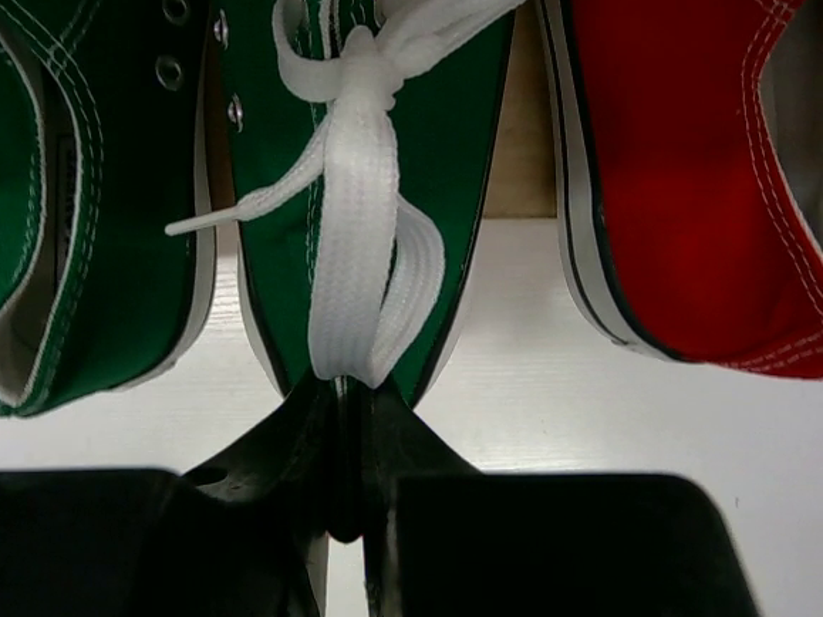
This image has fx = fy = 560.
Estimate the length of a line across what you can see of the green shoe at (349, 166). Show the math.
Real size: about 7.0 cm
Edge pixels: (231, 151), (485, 185)
Apparent size = sqrt((485 - 231)^2 + (185 - 151)^2) = 256 px
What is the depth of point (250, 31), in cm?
14.0
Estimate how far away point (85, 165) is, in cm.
12.5
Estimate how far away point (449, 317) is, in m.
0.154
